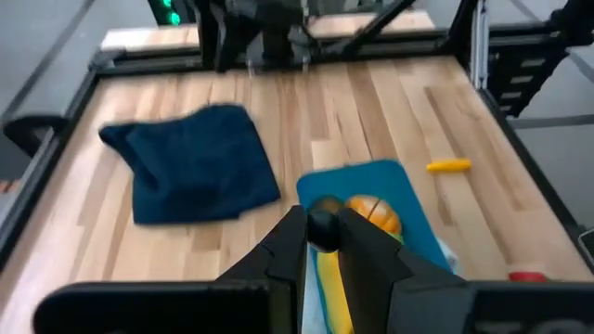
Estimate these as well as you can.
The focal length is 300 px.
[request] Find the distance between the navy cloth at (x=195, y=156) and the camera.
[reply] 465 mm
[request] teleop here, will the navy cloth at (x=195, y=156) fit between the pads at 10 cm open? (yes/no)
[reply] no
